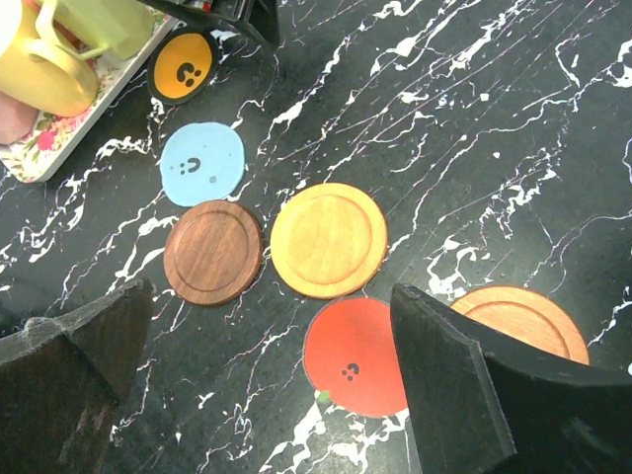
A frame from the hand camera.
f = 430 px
**Want the pale blue coaster near (203, 153) closer to the image centre? Push it from which side, right or left?
(A) left
(B) right**
A

**Which half of the photo should I crop off to keep the pale blue coaster near (203, 153), left or right?
(A) right
(B) left**
A

